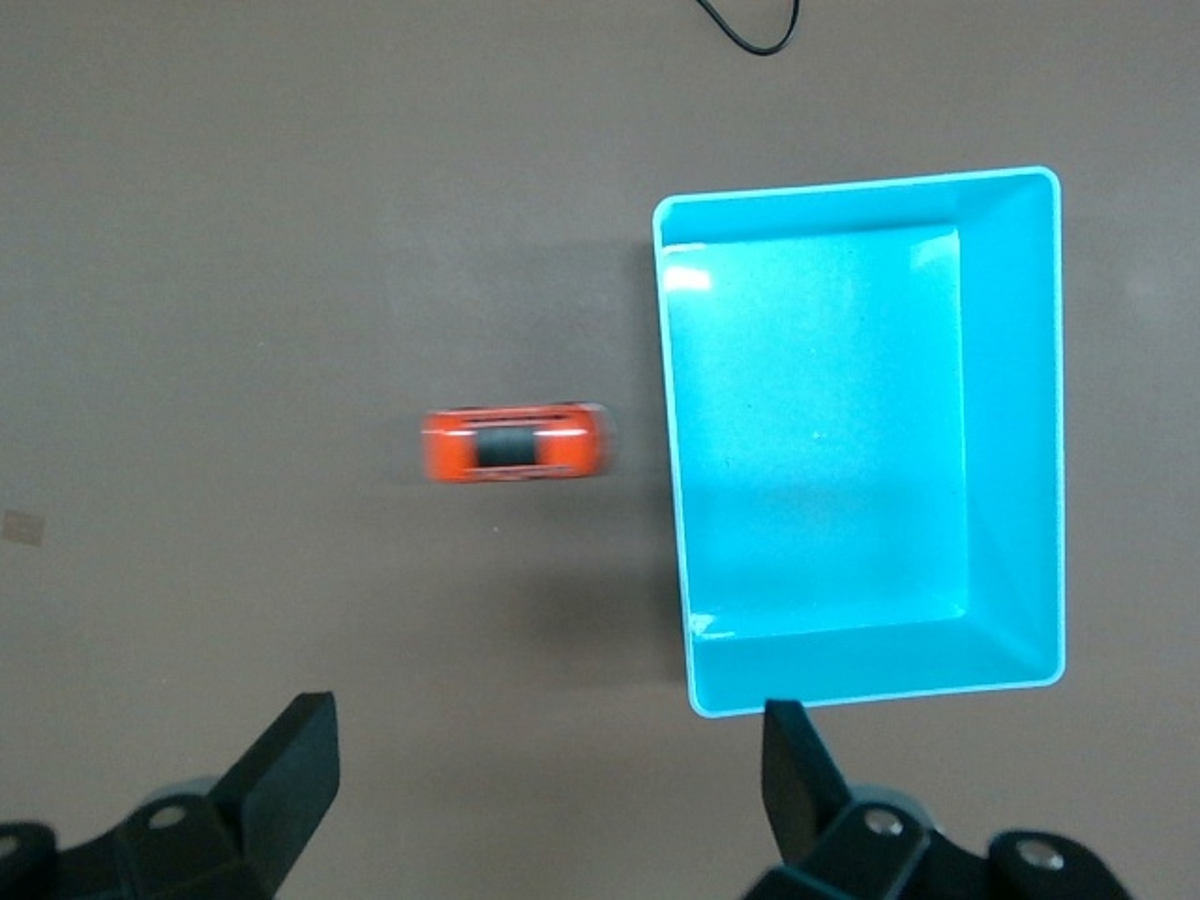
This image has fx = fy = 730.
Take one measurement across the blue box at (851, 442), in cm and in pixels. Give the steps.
Physical span ≈ 25.4 cm
Endpoints: (672, 456), (1061, 427)
Apparent span = √((1061 - 672)² + (456 - 427)²) = 390 px
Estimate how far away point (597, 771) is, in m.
0.57
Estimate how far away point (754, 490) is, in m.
0.55
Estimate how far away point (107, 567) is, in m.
0.54
